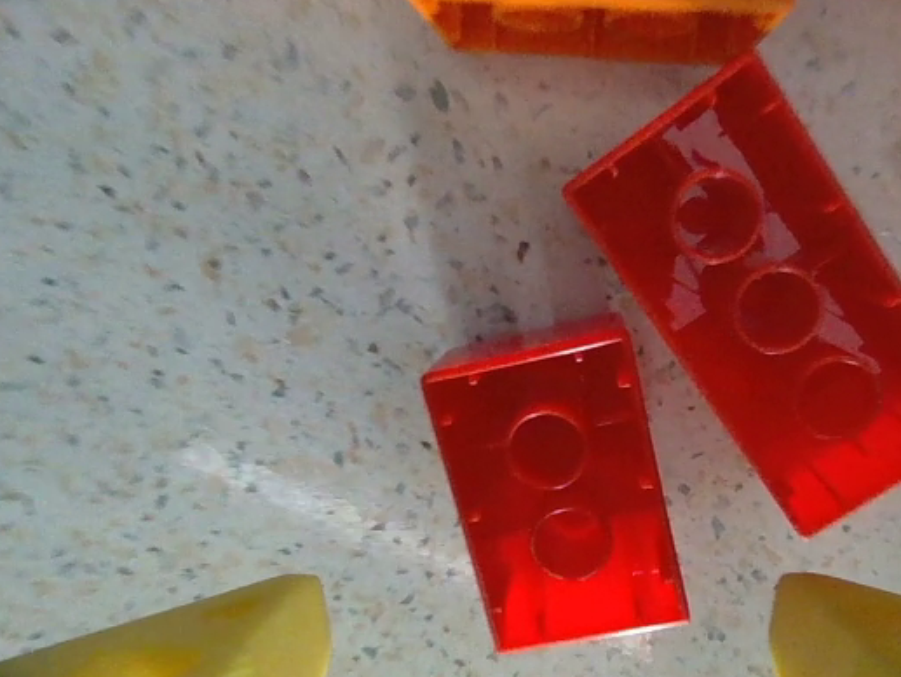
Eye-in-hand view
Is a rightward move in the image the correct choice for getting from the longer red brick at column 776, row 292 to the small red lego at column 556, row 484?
No.
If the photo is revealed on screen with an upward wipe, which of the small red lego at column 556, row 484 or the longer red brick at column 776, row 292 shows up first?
The small red lego.
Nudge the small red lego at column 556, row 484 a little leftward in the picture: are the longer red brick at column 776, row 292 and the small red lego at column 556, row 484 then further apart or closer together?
Further apart.
